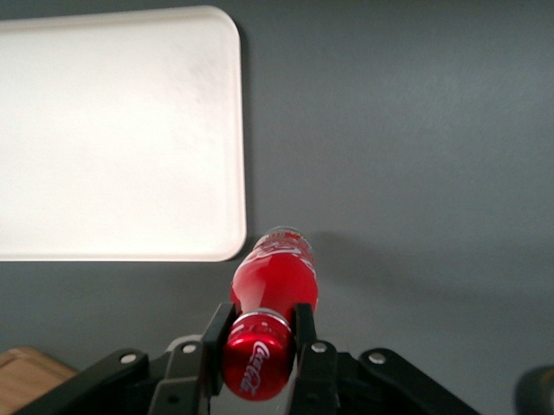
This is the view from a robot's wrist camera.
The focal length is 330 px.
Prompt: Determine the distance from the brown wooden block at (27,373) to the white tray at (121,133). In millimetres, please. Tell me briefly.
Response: 296 millimeters

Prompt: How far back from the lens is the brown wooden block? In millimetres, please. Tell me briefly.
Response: Approximately 378 millimeters.

